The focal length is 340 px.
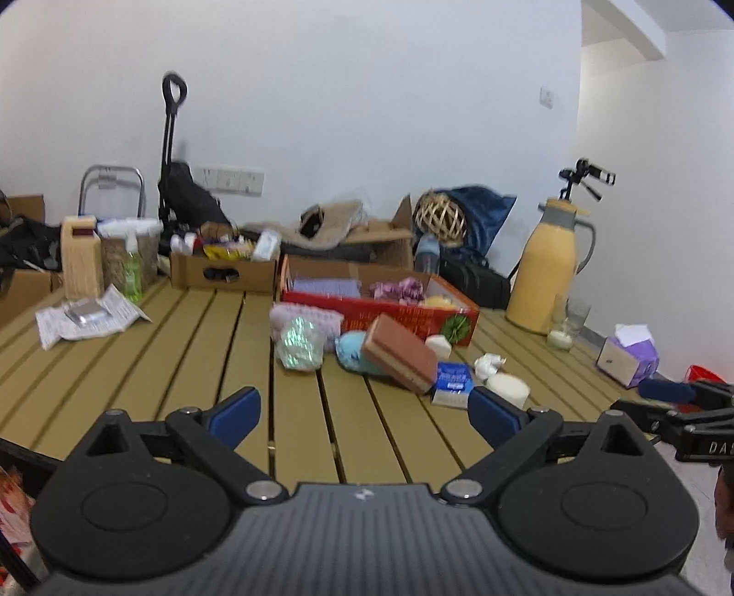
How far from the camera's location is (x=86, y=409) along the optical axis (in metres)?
0.252

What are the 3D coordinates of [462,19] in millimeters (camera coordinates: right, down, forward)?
(413, -1225, 1030)

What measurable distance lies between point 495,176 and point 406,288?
917mm

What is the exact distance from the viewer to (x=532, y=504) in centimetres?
5.1

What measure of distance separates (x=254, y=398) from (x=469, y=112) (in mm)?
1431

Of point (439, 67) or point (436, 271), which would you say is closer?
point (436, 271)

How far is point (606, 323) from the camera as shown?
2.074m

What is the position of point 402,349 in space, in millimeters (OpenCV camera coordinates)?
(45, 51, 410)

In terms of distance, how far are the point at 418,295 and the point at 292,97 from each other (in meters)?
0.871

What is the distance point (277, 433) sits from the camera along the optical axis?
1.006ft

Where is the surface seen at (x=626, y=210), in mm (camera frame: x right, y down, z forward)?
(1894, -694, 1875)

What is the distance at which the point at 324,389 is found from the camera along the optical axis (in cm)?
39.6

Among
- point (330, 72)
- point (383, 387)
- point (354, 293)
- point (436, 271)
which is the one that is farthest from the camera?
point (330, 72)

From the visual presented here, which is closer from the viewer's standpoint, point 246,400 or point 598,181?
point 246,400

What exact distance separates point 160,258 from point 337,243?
1.394ft

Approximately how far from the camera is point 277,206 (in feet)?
3.851

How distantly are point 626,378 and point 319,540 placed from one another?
2.245 ft

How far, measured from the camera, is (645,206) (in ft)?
5.657

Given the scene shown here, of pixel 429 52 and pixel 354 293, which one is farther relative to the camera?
pixel 429 52

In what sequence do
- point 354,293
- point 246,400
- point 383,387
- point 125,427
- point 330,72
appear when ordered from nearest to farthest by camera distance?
point 125,427
point 246,400
point 383,387
point 354,293
point 330,72

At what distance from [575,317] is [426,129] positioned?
0.933 meters

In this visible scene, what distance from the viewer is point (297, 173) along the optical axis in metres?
1.149

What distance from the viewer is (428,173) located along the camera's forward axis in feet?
4.112
